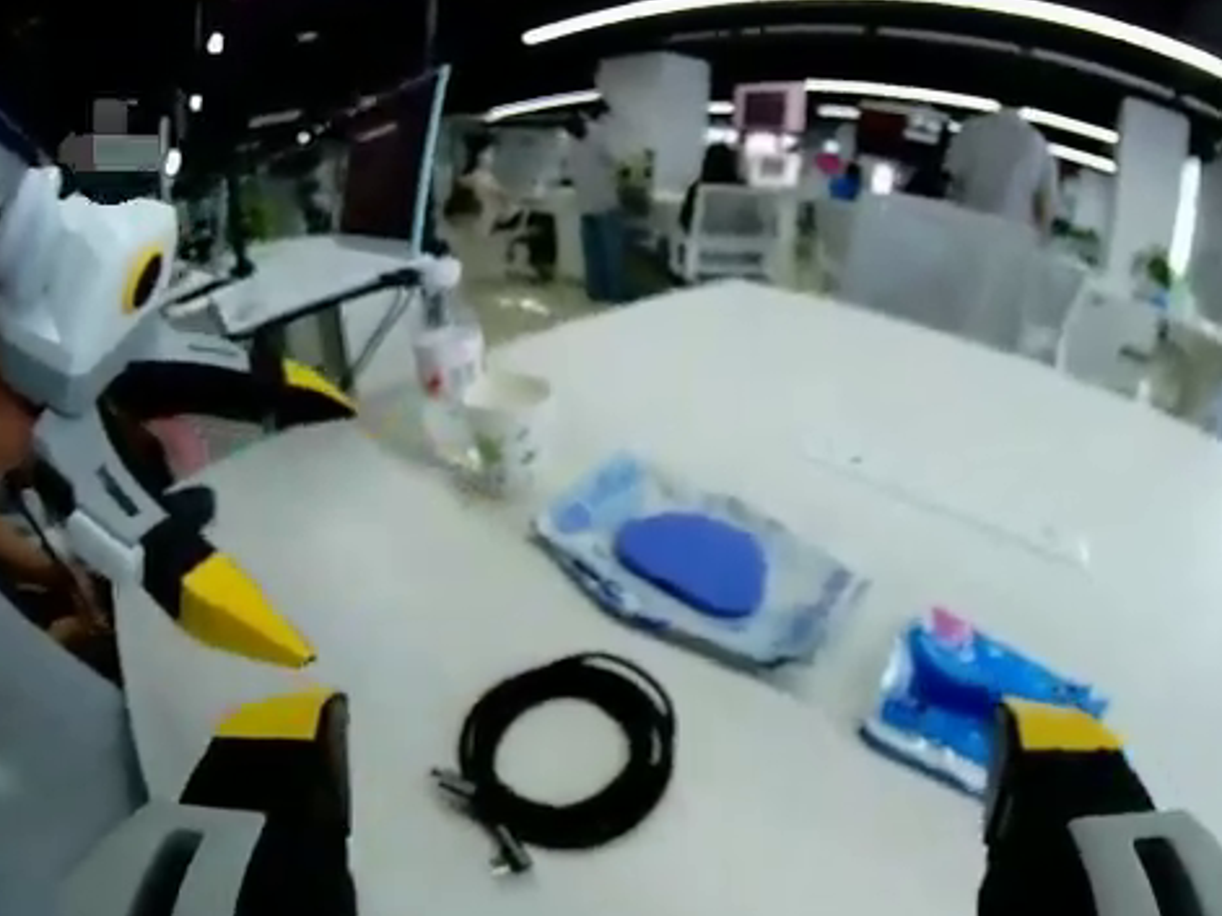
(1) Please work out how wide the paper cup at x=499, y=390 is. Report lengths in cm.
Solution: about 5.8 centimetres
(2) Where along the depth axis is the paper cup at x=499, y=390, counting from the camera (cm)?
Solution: about 44.1 centimetres
